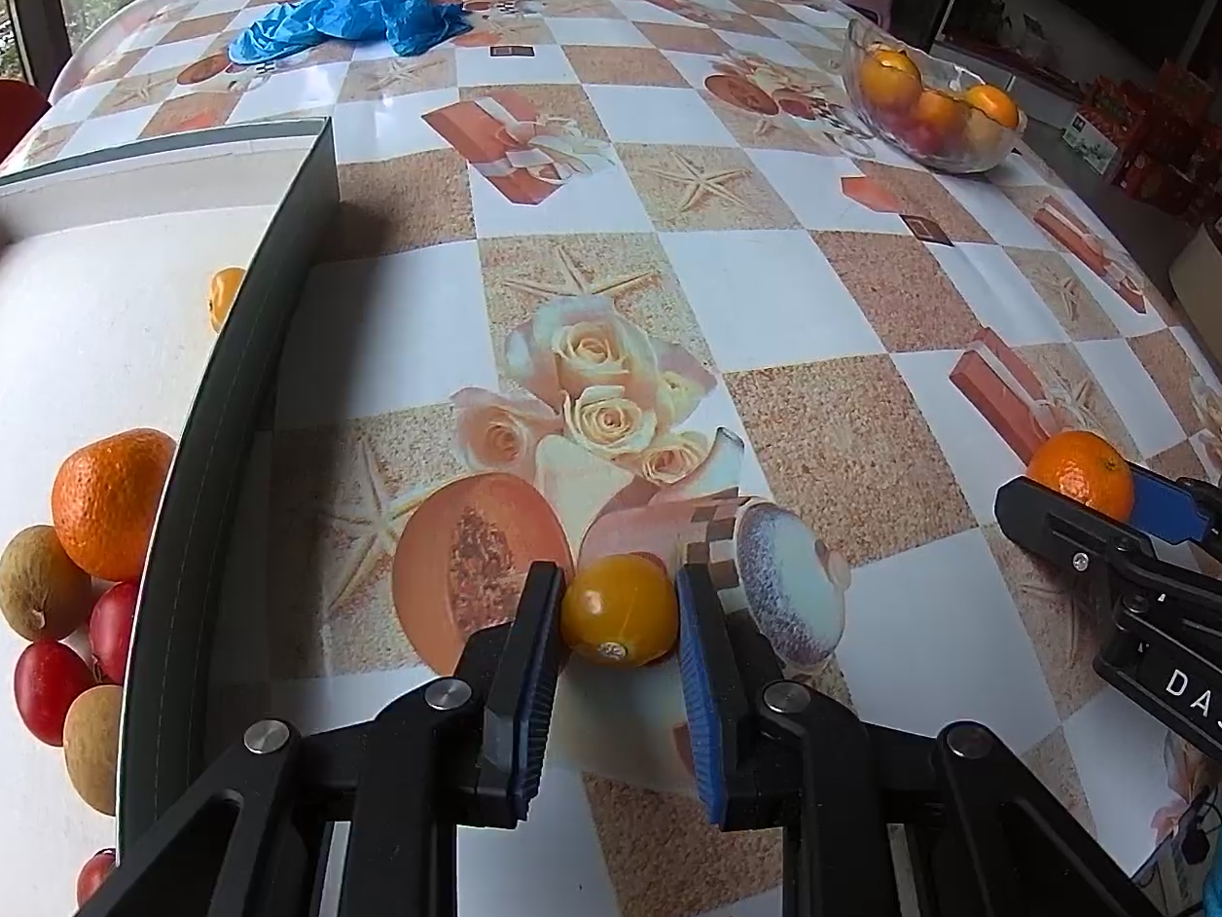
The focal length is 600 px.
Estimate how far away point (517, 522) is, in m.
0.136
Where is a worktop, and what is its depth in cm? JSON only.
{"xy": [858, 270], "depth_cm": 21.2}
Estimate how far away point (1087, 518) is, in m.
0.124
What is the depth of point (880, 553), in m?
0.144
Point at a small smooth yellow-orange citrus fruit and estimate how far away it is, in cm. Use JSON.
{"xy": [620, 610], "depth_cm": 10.6}
